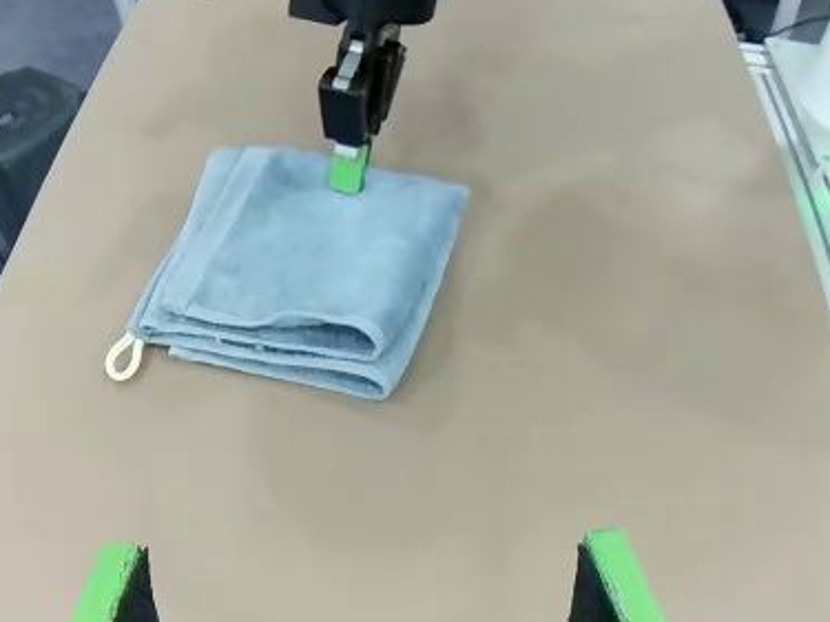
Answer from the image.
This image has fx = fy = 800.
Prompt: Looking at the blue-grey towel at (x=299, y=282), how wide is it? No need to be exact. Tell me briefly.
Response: The breadth of the blue-grey towel at (x=299, y=282) is about 18 cm.

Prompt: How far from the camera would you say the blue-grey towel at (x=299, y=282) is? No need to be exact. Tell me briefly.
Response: In camera coordinates, the blue-grey towel at (x=299, y=282) has a depth of 52 cm.

